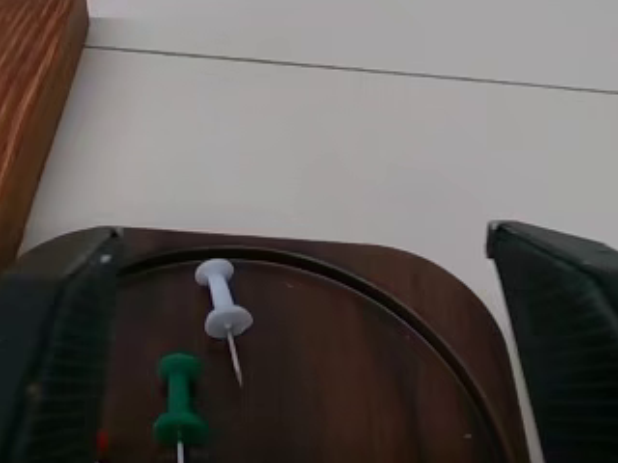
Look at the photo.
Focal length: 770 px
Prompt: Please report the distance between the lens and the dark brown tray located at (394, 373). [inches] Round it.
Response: 5 inches

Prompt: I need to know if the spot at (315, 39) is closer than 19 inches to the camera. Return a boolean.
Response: True

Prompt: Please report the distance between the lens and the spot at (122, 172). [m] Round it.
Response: 0.16 meters

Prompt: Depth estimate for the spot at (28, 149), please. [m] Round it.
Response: 0.15 meters

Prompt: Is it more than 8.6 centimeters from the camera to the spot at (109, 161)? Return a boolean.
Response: True

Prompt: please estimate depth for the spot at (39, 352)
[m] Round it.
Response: 0.07 meters

